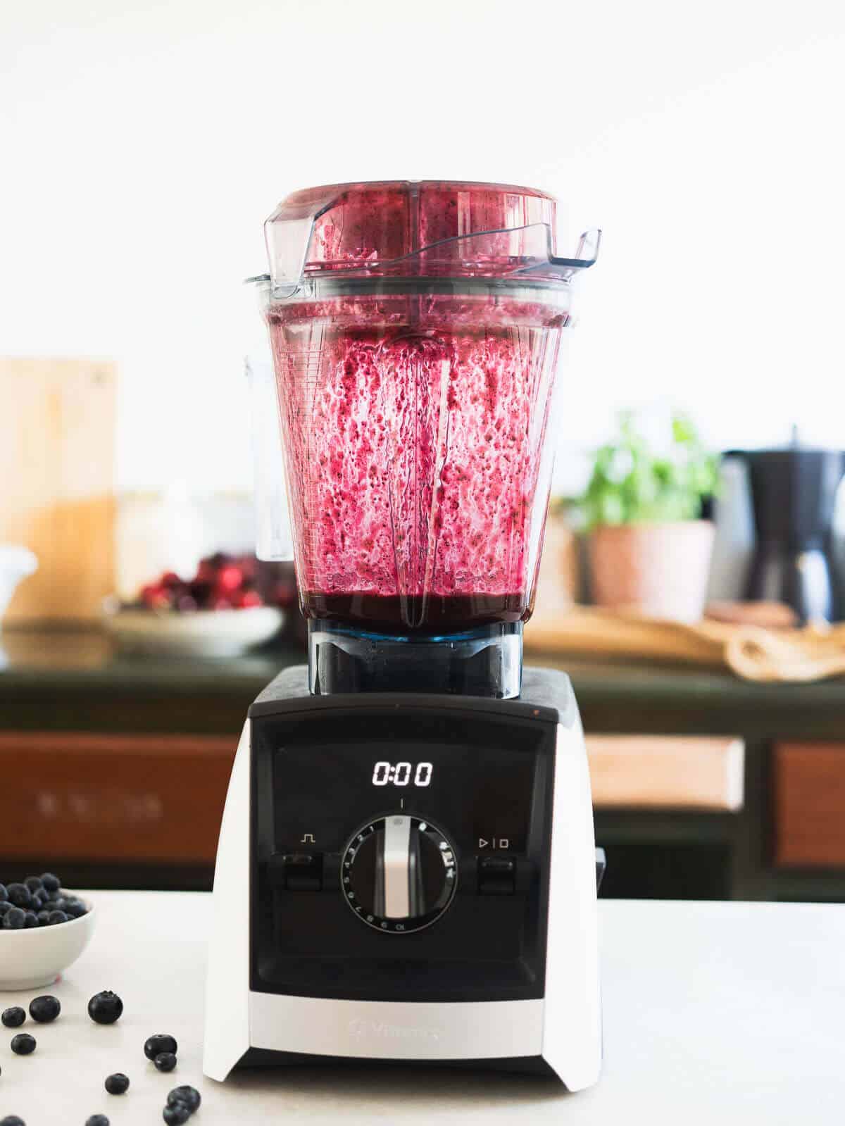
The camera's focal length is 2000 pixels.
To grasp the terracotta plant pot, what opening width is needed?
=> 0.12 m.
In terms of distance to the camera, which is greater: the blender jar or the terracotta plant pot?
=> The terracotta plant pot.
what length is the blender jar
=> 0.26 m.
